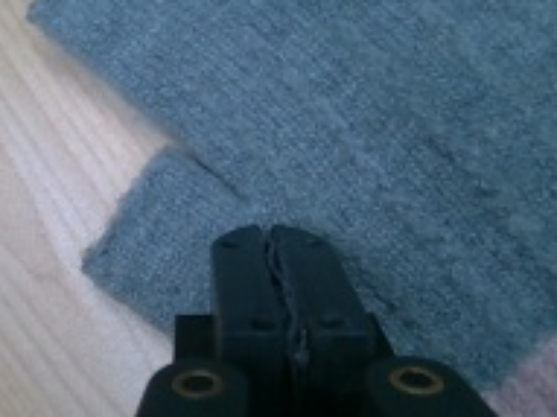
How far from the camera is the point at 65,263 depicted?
0.394ft

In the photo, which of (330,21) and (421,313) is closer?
(421,313)

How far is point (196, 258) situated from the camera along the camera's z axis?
95 mm

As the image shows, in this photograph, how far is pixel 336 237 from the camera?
9.6 centimetres

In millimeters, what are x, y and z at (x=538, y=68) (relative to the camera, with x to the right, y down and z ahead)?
(44, -24, 114)

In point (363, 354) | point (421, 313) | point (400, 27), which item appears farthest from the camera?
point (400, 27)

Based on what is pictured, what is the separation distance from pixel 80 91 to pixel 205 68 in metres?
0.026

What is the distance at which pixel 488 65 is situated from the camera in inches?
4.52

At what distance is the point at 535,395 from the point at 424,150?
0.046m

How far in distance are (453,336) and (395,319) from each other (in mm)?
15

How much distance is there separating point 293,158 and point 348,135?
0.015 metres

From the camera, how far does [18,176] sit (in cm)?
12.2

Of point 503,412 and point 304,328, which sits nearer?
point 304,328

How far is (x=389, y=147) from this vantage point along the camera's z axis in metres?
0.115

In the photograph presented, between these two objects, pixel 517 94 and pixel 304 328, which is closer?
pixel 304 328

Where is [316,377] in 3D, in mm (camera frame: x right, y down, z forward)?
(4, 20, 75)

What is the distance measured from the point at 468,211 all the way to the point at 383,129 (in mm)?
20

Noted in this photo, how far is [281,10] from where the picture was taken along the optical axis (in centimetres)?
12.0

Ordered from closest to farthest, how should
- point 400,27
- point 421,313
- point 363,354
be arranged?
point 363,354 → point 421,313 → point 400,27

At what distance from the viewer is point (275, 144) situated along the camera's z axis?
0.352 feet

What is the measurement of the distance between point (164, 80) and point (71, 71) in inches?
0.78

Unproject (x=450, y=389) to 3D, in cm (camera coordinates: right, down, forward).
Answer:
(1.8, 2.0, 7.0)

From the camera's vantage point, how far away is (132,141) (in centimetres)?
12.1
